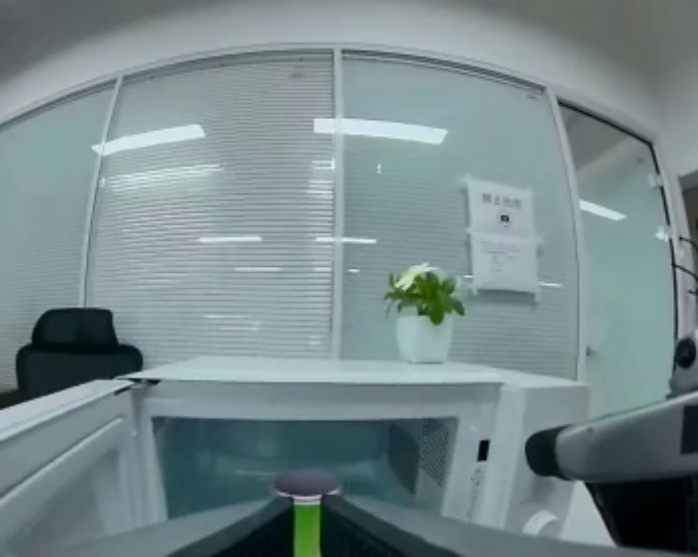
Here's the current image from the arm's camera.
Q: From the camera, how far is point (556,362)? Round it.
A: 1.22 m
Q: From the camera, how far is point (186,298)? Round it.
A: 1.08 m
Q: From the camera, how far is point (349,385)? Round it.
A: 0.24 m
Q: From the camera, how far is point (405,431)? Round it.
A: 0.38 m
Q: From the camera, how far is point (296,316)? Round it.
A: 1.12 m
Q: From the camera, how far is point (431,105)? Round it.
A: 1.38 m
